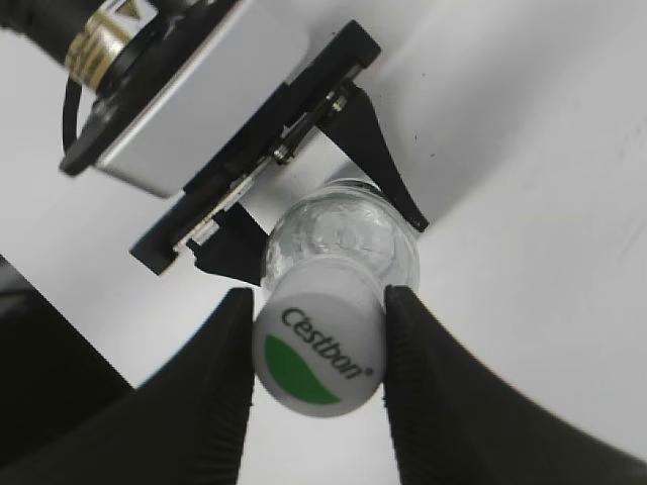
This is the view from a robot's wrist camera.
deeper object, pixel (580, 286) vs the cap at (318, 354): pixel (580, 286)
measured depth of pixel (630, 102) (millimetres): 251
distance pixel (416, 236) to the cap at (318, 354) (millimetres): 187
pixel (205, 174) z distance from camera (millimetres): 203
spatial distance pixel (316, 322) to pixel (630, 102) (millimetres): 228
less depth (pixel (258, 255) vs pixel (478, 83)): pixel (258, 255)
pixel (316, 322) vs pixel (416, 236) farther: pixel (416, 236)
